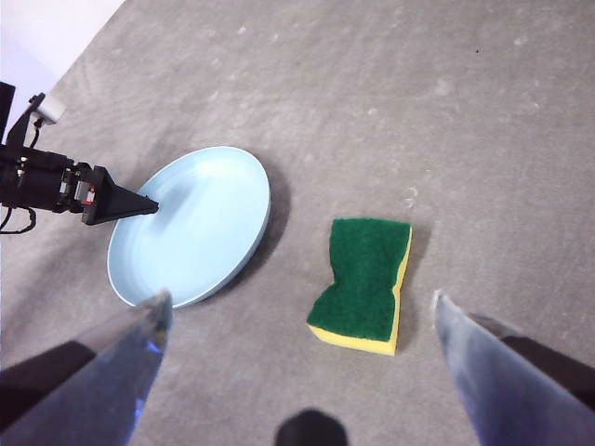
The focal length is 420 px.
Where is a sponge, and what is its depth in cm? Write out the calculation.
Pixel: (362, 282)
Edges: (349, 348), (368, 217)
Apparent size = sqrt((368 - 349)^2 + (348 - 217)^2) = 132 px
Physical size: about 10.5 cm
Distance from the camera = focal length * physical size / apparent size = 420 * 10.5 / 132 = 33.4 cm
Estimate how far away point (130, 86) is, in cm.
71.3
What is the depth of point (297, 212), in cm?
43.1
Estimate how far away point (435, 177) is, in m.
0.386
